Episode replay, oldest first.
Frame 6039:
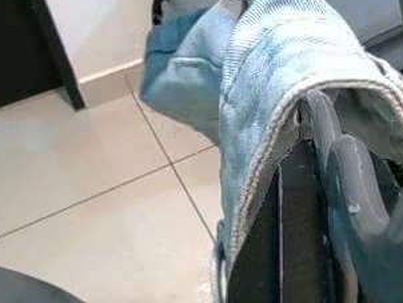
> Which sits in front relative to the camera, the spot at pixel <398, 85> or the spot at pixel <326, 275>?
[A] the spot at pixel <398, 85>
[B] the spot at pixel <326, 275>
B
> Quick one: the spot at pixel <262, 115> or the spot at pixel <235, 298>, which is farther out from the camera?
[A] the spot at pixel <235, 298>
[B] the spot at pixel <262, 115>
B
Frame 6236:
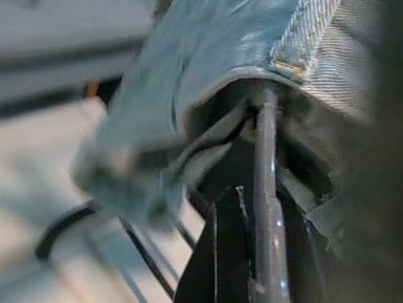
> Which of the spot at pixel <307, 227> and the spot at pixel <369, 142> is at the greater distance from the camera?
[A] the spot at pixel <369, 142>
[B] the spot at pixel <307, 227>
A
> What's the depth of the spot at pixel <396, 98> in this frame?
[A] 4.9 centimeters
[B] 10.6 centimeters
B
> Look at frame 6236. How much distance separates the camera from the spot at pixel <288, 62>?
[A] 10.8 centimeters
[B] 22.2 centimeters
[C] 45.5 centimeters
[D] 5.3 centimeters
A
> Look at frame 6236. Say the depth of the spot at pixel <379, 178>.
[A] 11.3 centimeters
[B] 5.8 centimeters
A
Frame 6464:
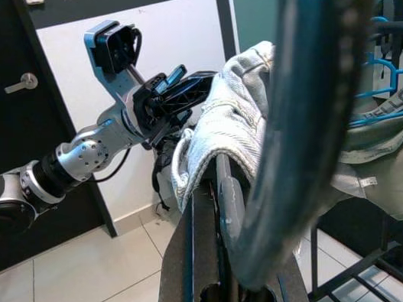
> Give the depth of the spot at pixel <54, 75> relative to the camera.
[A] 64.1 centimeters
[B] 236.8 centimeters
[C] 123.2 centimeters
C
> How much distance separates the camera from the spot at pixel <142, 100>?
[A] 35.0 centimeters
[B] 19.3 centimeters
A
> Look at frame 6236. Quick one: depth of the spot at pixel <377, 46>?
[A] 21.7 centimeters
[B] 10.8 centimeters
B
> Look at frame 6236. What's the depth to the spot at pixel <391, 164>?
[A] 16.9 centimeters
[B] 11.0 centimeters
B
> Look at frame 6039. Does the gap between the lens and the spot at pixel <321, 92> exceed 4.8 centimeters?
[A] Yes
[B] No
A
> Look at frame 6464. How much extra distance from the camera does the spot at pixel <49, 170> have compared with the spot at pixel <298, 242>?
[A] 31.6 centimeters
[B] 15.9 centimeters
A
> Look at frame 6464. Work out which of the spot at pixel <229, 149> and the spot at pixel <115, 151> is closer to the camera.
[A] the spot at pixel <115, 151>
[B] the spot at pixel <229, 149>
B
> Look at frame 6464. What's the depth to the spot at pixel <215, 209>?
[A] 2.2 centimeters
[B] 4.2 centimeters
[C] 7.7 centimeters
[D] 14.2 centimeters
C
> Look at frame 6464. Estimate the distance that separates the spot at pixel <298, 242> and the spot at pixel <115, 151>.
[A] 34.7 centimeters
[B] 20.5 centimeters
A
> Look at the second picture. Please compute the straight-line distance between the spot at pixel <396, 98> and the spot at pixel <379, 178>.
2.2 centimeters.
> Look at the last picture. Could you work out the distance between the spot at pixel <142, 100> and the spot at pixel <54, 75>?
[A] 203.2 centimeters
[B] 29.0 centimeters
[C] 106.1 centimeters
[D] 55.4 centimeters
C
